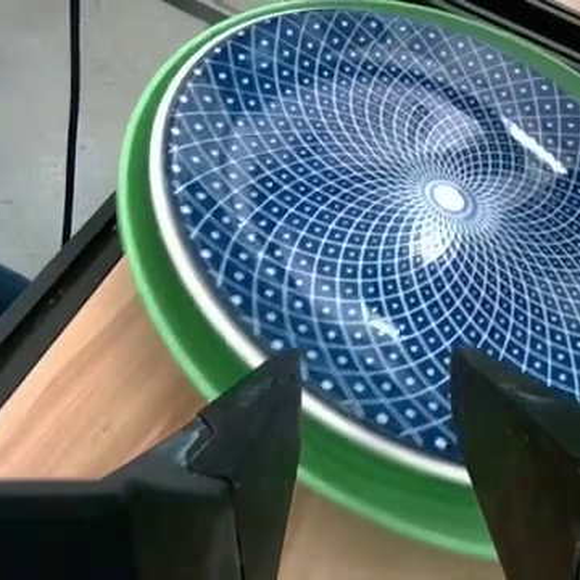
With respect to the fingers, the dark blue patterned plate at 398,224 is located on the right.
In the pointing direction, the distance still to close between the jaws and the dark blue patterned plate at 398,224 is 11 centimetres.
